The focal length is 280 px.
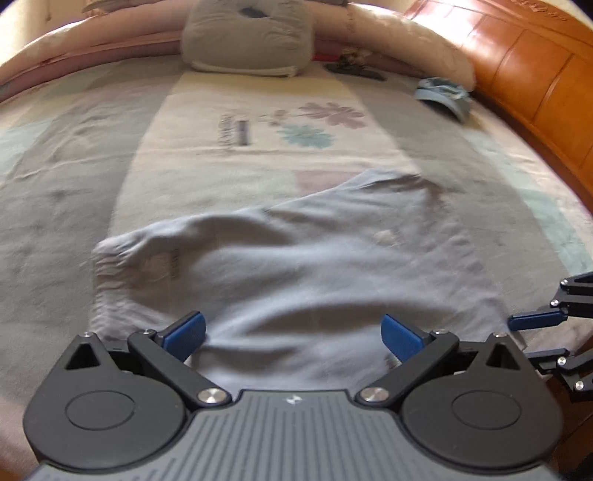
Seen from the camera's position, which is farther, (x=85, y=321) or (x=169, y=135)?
(x=169, y=135)

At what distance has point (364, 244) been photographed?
21.3 centimetres

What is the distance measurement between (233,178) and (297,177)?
6.5cm

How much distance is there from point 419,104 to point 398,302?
582 millimetres

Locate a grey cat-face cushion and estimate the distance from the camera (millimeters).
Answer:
(252,37), 453 millimeters

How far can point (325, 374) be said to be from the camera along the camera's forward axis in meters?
0.14

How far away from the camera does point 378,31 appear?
2.040ft

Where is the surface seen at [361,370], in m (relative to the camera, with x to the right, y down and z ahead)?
(0.039, 0.068, 0.143)

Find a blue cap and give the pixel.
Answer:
[445,96]

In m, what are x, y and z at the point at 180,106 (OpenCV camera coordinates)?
(-0.172, -0.219, 0.353)

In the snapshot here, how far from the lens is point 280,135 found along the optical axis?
0.33 meters

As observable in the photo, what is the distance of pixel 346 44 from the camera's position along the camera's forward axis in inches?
25.81

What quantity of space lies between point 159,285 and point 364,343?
13.3cm

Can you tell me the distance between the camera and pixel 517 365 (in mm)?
61

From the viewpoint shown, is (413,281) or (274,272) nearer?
(274,272)

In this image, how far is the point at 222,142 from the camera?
0.981 ft

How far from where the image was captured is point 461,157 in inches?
15.61

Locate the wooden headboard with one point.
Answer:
(537, 81)

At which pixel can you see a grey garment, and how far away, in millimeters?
(315, 266), 184 millimeters

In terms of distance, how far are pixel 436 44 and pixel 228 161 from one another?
3.177 feet

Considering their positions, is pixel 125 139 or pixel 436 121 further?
pixel 436 121
